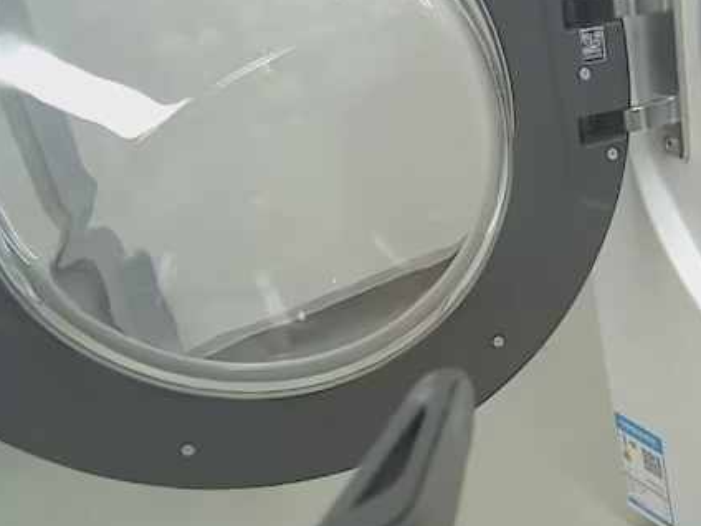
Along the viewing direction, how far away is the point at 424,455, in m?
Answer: In camera coordinates, the point at 424,455 has a depth of 0.096 metres.
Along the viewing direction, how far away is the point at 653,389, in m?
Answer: In camera coordinates, the point at 653,389 has a depth of 0.645 metres.
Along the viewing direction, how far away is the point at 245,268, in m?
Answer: In camera coordinates, the point at 245,268 has a depth of 0.498 metres.
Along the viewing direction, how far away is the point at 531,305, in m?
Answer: In camera coordinates, the point at 531,305 has a depth of 0.561 metres.
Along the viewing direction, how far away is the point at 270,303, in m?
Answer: In camera coordinates, the point at 270,303 has a depth of 0.506 metres.
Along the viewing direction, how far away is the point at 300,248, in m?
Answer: In camera coordinates, the point at 300,248 has a depth of 0.500 metres.
